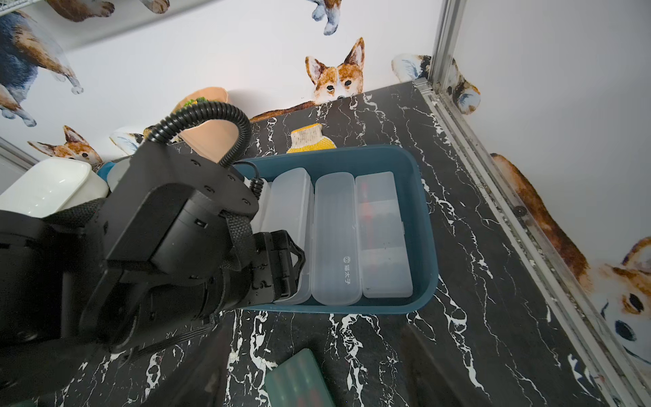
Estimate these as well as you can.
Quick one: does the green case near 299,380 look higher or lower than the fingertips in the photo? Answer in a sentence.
The green case near 299,380 is lower in the photo.

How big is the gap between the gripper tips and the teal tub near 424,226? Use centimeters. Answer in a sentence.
The gap from the gripper tips to the teal tub near 424,226 is around 25.0 cm.

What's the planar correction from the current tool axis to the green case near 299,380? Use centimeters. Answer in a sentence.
The in-plane displacement from the gripper axis to the green case near 299,380 amounts to 2.2 cm left and 22.1 cm down.

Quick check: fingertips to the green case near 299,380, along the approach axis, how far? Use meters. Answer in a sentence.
Along the tool axis, the green case near 299,380 sits beyond the tool tip by 0.101 m.

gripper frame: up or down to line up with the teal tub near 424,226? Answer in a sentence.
In the tool frame, pointing straight at the teal tub near 424,226 requires the gripper to move down.

